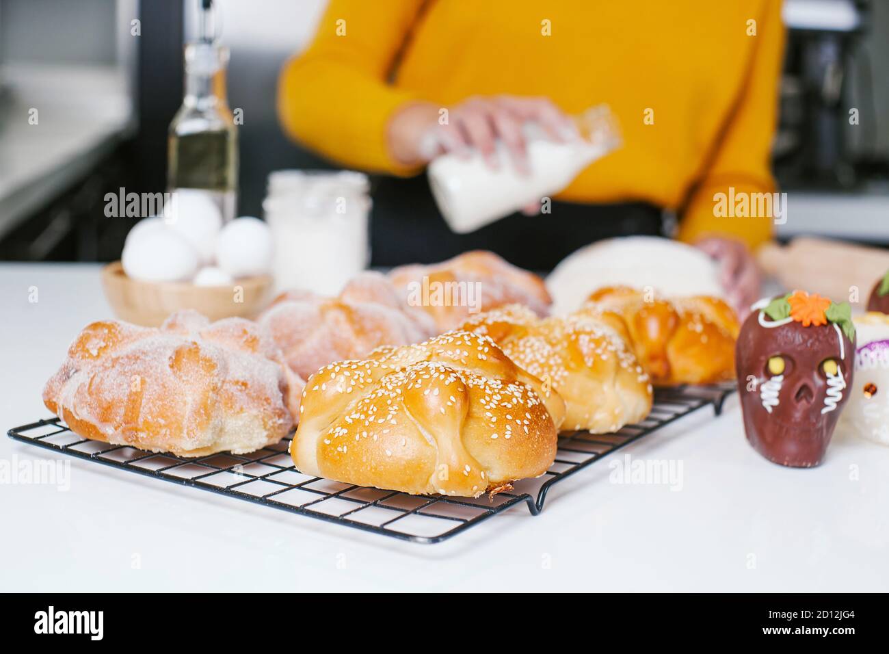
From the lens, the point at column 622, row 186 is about 146.7 cm away.
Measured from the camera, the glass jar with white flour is 109.2 cm away.
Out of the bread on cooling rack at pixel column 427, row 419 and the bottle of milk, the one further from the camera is the bottle of milk.
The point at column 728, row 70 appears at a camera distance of 148.0 cm.
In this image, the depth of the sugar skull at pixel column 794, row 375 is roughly 80.5 cm.
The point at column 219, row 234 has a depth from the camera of 100.3 cm.
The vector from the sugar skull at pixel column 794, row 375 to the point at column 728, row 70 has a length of 74.5 cm.
